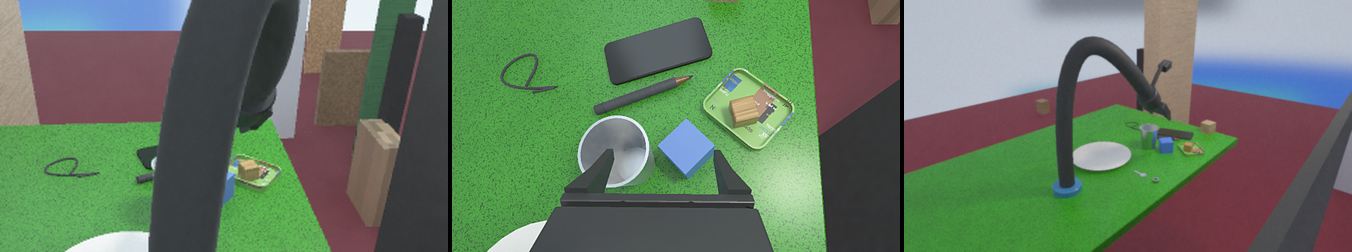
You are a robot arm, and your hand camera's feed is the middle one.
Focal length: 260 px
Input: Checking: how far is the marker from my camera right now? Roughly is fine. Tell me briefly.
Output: In this image, the depth of the marker is roughly 36 cm.
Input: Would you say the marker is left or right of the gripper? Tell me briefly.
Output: With respect to the fingers, the marker is located on the left.
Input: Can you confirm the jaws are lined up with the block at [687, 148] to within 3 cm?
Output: No.
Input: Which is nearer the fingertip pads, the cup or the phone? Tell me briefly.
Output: From the fingertips, the nearer of the cup and the phone is the cup.
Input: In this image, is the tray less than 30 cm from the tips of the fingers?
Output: Yes.
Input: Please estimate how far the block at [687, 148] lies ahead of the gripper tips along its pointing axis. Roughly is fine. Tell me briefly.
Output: The approach-axis offset between the TCP and the block at [687, 148] is 9 cm.
